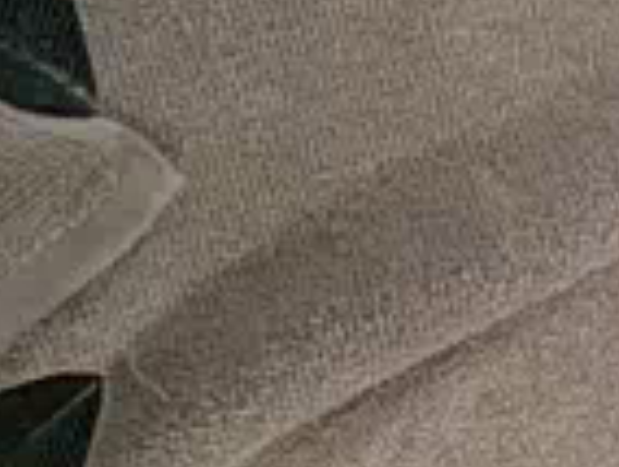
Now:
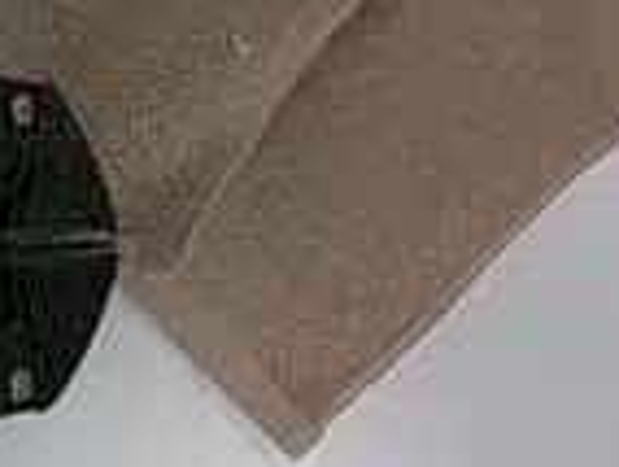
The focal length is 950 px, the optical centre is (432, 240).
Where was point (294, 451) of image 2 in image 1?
out of view
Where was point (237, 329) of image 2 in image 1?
out of view
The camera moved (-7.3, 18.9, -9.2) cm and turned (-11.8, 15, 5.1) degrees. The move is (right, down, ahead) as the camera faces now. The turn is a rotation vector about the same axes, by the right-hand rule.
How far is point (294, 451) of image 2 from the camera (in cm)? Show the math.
Match in image 1: out of view, so can't triangulate
Depth by eye ≈ 36.6 cm
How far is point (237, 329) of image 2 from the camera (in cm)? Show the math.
Match in image 1: out of view, so can't triangulate
Depth by eye ≈ 34.1 cm
